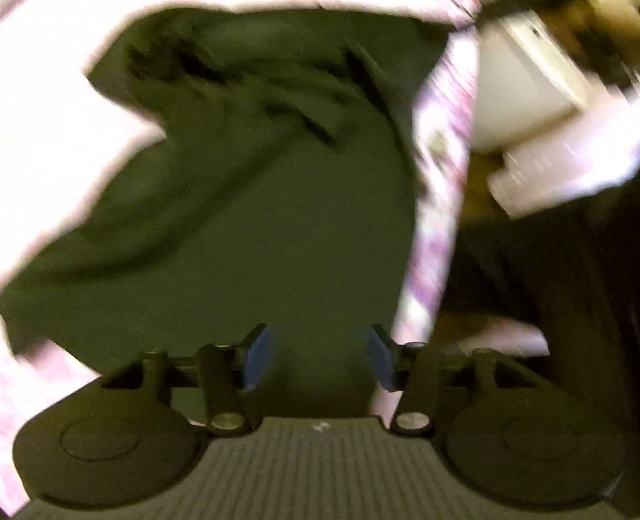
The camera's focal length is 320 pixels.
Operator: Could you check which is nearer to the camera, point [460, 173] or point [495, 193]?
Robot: point [460, 173]
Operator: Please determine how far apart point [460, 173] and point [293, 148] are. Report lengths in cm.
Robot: approx. 23 cm
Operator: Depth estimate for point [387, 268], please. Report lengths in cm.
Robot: approx. 31 cm
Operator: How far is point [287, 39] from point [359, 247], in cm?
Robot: approx. 26 cm
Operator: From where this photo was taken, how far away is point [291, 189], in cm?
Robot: approx. 30 cm
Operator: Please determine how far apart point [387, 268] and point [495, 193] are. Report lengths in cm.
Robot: approx. 108 cm
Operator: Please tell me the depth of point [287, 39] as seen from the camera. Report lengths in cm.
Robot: approx. 32 cm
